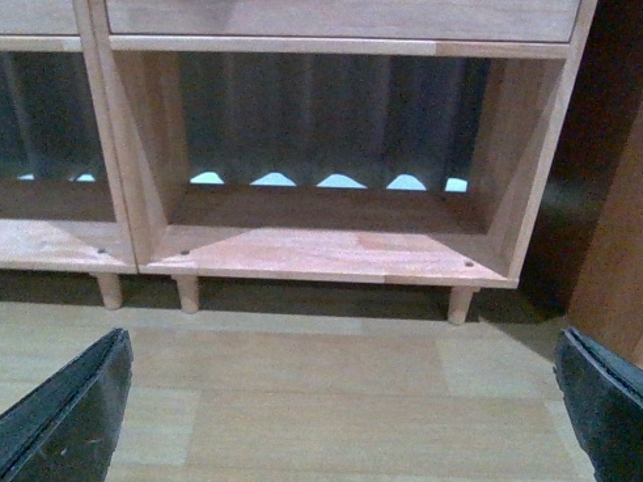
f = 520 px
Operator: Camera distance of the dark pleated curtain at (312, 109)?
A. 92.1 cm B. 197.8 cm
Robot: A.
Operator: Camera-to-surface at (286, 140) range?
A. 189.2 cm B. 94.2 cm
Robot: B.
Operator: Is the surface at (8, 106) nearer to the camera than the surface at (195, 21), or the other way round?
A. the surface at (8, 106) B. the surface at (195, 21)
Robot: B.
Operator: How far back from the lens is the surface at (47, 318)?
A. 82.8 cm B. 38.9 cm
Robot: A.
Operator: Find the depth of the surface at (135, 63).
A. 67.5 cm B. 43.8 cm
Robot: A.
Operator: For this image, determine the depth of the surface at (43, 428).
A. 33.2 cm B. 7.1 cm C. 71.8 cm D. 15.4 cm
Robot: B.
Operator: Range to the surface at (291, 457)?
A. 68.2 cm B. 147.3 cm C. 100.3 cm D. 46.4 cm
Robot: A.
